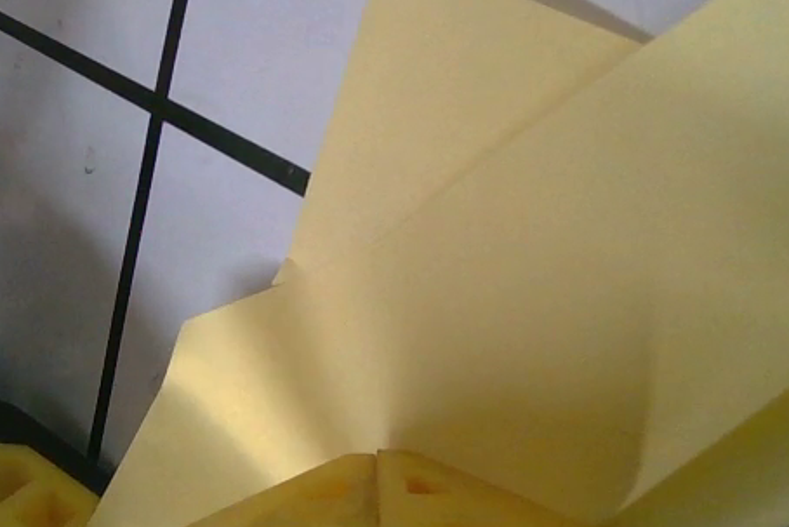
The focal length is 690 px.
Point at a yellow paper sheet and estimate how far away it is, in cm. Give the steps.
Location: (657, 260)
Edges: (445, 190), (636, 497)
Span in pixels = sqrt((636 - 445)**2 + (497 - 190)**2) = 362 px
Actual span ~ 3.8 cm
Depth = focal length * actual span / span in pixels = 690 * 3.8 / 362 = 7.2 cm
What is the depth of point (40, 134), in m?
0.147
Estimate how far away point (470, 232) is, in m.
0.078
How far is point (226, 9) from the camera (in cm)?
10.8
